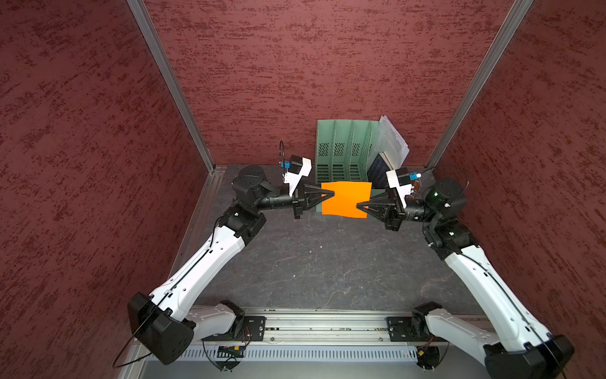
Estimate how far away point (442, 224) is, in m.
0.538
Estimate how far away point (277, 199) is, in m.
0.540
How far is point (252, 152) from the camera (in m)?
1.193
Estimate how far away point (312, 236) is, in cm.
97.4
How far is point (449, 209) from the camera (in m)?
0.482
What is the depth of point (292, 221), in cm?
101.5
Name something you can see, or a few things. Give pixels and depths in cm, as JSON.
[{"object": "front aluminium rail", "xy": [300, 329], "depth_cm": 76.7}, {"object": "white paper sheets", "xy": [387, 140], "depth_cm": 100.8}]
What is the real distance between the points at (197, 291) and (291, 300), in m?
0.457
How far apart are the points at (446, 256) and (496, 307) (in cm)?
11.4
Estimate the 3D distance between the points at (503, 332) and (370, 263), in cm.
50.3
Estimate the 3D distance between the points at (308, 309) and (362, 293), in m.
0.203
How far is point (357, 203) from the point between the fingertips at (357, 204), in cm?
0.3
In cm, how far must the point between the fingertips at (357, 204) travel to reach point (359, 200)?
1.5
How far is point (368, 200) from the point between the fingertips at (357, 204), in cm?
3.2
